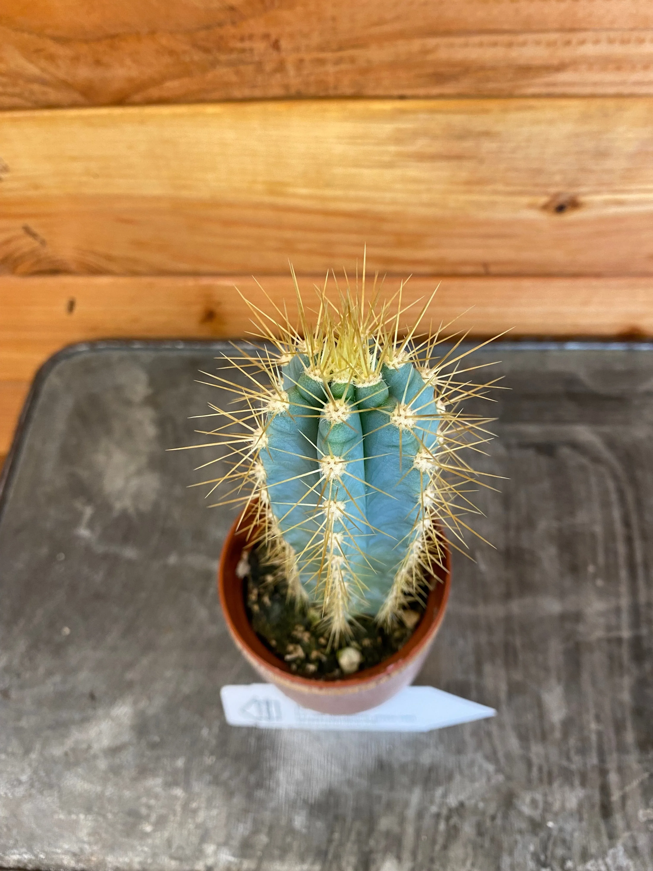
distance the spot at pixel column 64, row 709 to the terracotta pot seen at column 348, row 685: 9.9 cm
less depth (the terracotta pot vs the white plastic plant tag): The terracotta pot
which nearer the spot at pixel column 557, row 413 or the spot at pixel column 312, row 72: The spot at pixel column 312, row 72
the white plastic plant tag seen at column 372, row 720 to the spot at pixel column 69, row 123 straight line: 21.1 cm
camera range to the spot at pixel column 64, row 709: 24.7 cm
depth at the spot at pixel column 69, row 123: 26.3 cm
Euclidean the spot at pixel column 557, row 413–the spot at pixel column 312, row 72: 14.5 cm
